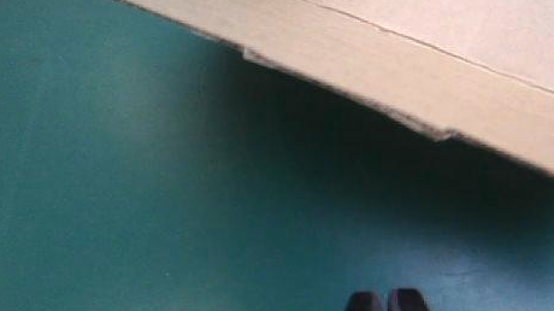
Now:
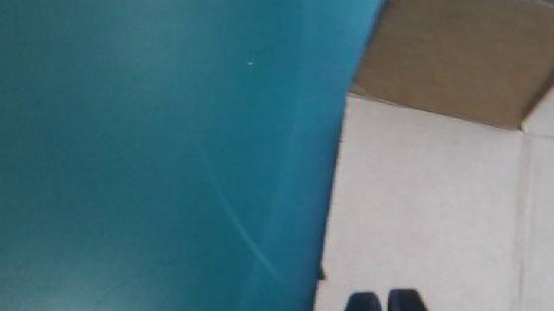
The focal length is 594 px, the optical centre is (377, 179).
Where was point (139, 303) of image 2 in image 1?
out of view
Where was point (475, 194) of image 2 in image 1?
out of view
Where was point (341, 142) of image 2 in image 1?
out of view
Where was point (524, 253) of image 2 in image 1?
out of view
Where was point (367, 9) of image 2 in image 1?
out of view
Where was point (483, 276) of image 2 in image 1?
out of view
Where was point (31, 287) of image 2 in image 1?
out of view
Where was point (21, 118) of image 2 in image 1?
out of view
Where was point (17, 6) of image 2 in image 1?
out of view
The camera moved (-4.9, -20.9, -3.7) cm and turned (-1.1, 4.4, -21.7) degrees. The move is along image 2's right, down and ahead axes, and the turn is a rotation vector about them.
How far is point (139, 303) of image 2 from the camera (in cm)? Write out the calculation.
In image 1: out of view, so can't triangulate
Estimated depth ≈ 28.9 cm
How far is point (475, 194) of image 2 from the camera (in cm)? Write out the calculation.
In image 1: out of view, so can't triangulate
Estimated depth ≈ 31.8 cm
